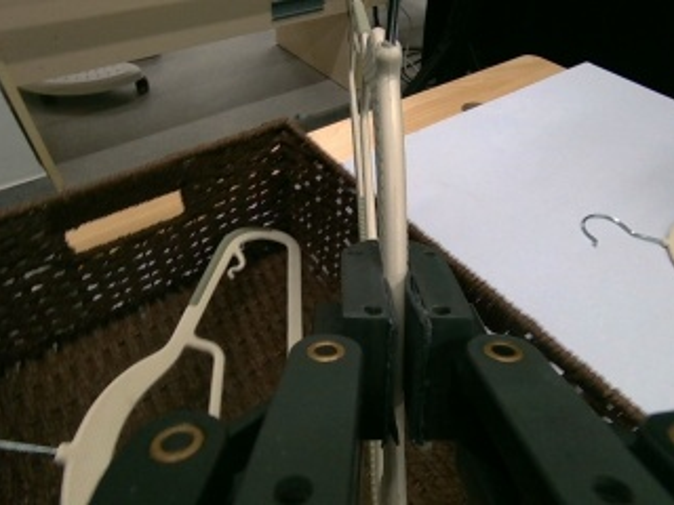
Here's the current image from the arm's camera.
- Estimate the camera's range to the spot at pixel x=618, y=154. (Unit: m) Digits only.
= 0.555
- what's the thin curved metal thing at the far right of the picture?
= it's a metal hook, like the one on a clothes hanger.
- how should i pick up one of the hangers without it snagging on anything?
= grip it by its plastic frame and lift slowly, keeping the metal hook clear of other things.
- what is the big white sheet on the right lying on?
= it's lying on a wooden tabletop.
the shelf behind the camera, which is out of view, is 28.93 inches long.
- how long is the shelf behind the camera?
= 28.93 inches
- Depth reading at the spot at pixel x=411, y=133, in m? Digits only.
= 0.566
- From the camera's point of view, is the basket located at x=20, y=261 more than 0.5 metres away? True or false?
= False.
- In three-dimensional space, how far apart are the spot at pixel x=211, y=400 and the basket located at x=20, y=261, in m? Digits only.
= 0.148
